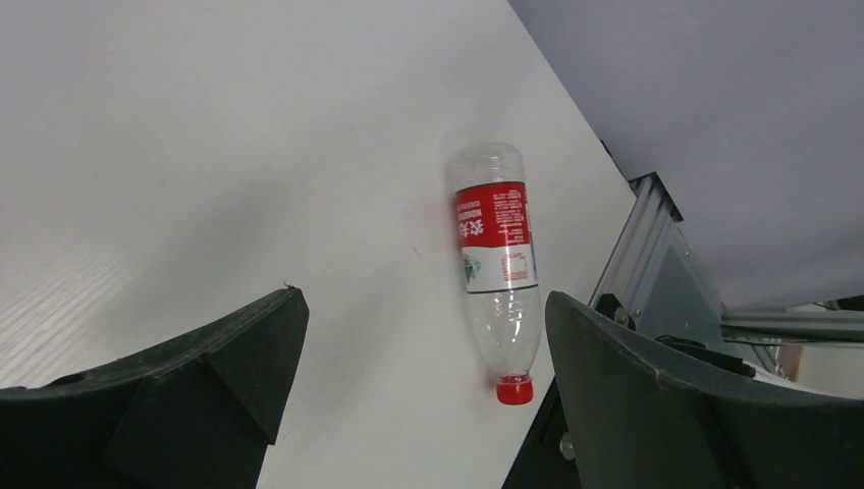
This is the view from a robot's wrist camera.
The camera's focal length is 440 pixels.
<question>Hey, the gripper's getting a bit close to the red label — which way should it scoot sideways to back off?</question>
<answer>left</answer>
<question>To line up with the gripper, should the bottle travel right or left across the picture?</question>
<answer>left</answer>
